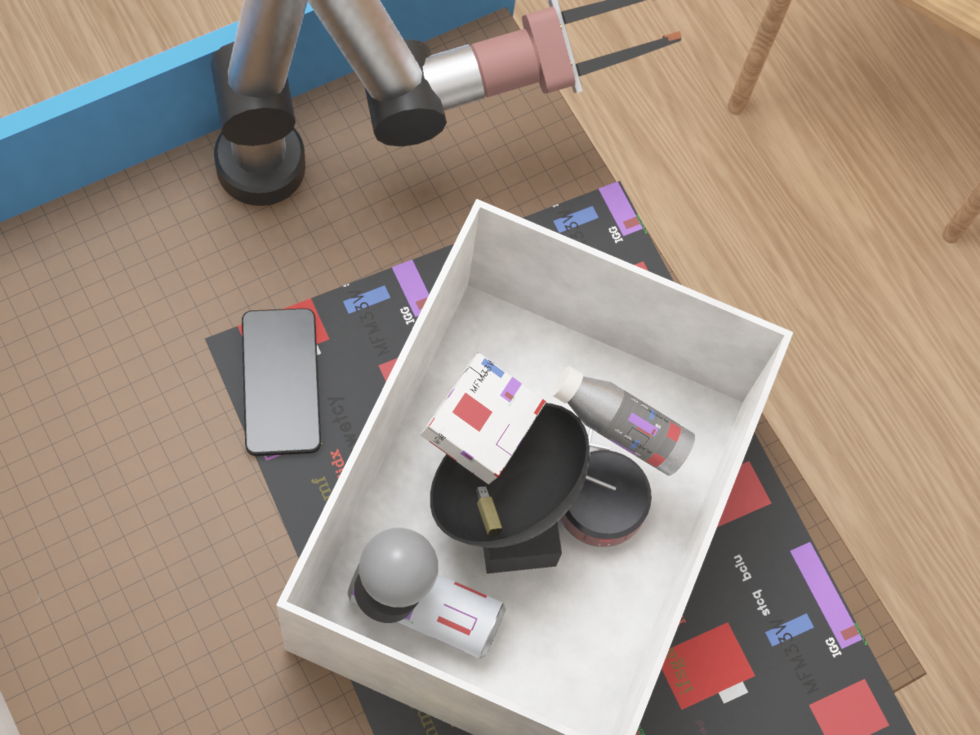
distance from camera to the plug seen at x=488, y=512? Approximately 1.4 m
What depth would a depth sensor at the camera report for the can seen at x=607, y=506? Approximately 1.5 m
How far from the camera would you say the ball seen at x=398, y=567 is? Approximately 1.4 m
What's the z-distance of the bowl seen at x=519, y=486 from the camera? Approximately 1.5 m
